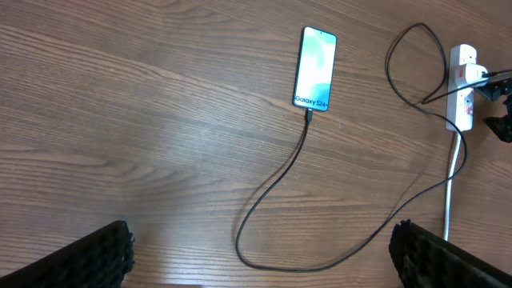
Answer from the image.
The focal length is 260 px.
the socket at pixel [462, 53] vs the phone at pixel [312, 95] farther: the socket
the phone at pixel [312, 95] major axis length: 6.0 inches
